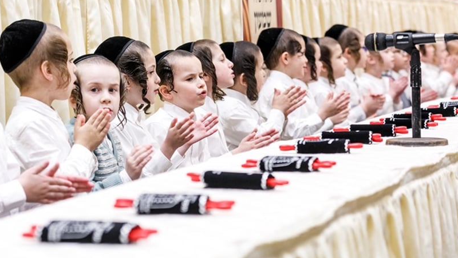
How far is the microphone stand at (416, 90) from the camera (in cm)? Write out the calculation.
Endpoints: (415, 46), (392, 145)
Real size: about 36.9 cm
Size in the image = sqrt((415 - 392)^2 + (145 - 46)^2) = 102 px
Focal length: about 890 px
Depth = focal length * real size / size in the image = 890 * 36.9 / 102 = 322.0 cm
